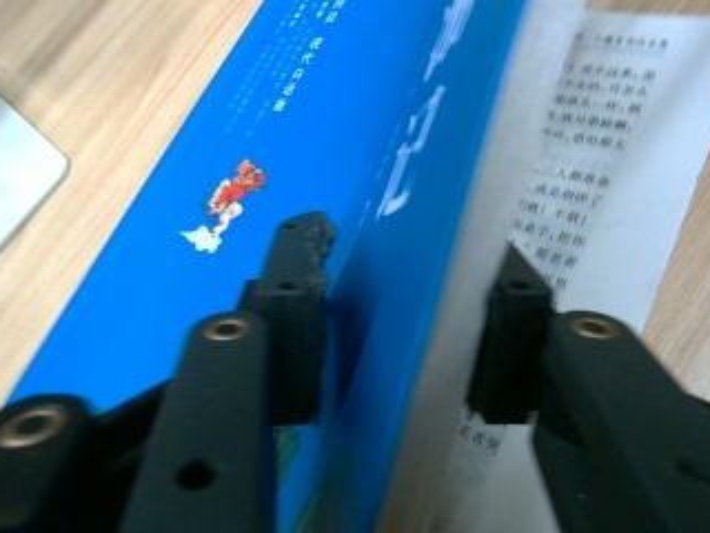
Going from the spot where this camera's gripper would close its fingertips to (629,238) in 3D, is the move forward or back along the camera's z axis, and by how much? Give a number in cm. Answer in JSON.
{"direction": "forward", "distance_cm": 2.8}

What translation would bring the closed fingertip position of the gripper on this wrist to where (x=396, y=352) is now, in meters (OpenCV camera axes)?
(-0.002, 0.007, -0.030)

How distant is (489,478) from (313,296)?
0.276ft

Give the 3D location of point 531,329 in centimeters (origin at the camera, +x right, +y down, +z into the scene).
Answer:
(2.8, 1.0, 7.8)

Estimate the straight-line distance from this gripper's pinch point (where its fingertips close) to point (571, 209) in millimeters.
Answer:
74

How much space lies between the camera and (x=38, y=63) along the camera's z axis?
305mm

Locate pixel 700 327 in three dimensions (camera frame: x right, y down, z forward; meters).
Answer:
(0.092, 0.016, 0.127)

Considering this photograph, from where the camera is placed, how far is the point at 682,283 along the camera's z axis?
133 millimetres

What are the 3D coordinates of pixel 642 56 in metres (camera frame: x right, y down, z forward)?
(0.098, -0.072, 0.163)

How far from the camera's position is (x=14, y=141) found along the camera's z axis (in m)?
0.276

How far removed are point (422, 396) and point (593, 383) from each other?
0.094ft

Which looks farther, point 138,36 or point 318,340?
point 138,36

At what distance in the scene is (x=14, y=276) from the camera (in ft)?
0.763

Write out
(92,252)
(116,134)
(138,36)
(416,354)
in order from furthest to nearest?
(138,36), (116,134), (92,252), (416,354)

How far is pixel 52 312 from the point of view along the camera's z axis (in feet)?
0.702

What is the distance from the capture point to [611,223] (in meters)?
0.146

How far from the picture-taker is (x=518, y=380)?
81 millimetres

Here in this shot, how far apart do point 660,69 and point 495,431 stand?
0.130 metres

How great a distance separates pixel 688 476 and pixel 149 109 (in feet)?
0.861

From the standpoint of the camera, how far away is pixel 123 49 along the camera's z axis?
0.911 ft

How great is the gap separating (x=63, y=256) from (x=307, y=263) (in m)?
0.188

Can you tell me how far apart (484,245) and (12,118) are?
316mm

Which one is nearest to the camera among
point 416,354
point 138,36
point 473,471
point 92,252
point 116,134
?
point 416,354

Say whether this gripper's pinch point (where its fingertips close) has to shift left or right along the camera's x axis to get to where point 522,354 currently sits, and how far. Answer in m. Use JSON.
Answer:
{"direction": "right", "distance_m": 0.018}

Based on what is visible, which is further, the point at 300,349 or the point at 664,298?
the point at 664,298

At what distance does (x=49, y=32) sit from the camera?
31.7 cm

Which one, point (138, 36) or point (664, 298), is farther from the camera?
point (138, 36)
